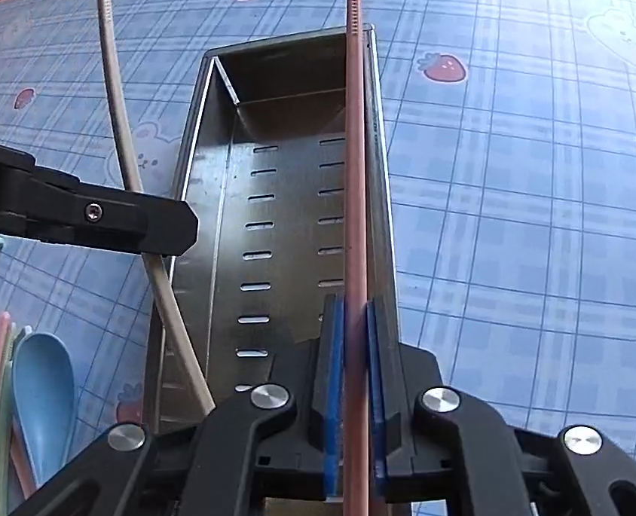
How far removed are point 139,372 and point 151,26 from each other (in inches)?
11.21

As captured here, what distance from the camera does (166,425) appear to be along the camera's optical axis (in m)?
0.171

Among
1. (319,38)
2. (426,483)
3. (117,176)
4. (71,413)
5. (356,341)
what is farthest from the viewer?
(117,176)

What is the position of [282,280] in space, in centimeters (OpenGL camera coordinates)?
(-1.7, -1.1, -21.9)

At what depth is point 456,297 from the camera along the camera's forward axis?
0.199 metres

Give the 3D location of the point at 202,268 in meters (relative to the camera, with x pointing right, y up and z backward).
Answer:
(-0.058, -0.006, -0.228)

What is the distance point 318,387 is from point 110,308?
0.184 metres

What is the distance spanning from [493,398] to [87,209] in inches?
6.50

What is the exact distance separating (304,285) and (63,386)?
138 mm

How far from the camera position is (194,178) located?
214 mm

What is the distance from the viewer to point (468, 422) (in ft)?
0.251

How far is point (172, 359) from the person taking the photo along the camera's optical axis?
0.180 metres

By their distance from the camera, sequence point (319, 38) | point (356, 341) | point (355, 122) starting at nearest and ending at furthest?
point (356, 341) < point (355, 122) < point (319, 38)

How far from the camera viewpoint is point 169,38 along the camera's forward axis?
0.325 meters

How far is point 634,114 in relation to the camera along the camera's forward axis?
0.212m

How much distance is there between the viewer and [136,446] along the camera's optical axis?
0.233 ft

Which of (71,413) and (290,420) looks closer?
(290,420)

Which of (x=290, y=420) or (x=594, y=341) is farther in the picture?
(x=594, y=341)

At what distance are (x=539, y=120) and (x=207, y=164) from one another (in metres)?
0.180

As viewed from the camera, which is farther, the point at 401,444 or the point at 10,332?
the point at 10,332

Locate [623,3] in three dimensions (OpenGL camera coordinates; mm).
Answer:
(227, 182, -249)

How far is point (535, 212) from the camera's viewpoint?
206mm

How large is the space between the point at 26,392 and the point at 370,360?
0.652 ft
